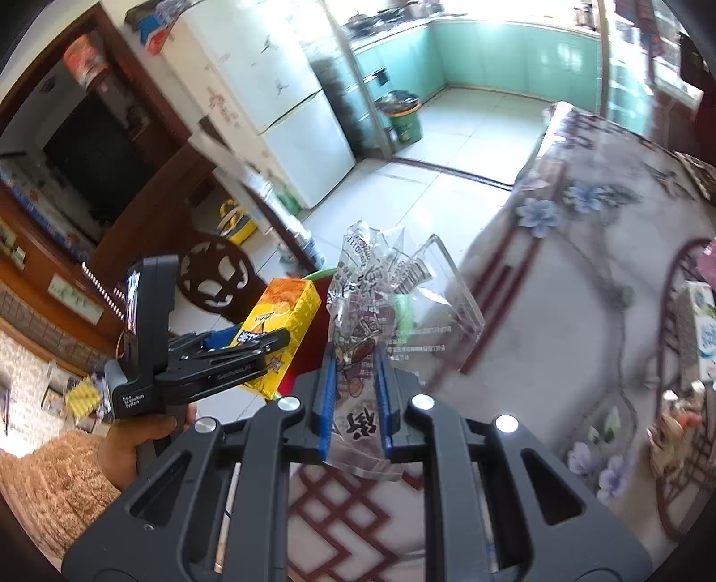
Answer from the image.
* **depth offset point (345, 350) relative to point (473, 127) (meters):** -1.521
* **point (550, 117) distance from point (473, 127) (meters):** 1.542
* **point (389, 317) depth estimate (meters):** 0.122
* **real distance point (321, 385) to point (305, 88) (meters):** 1.632
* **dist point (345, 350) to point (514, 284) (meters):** 0.212
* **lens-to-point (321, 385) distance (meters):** 0.088
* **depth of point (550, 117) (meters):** 0.387
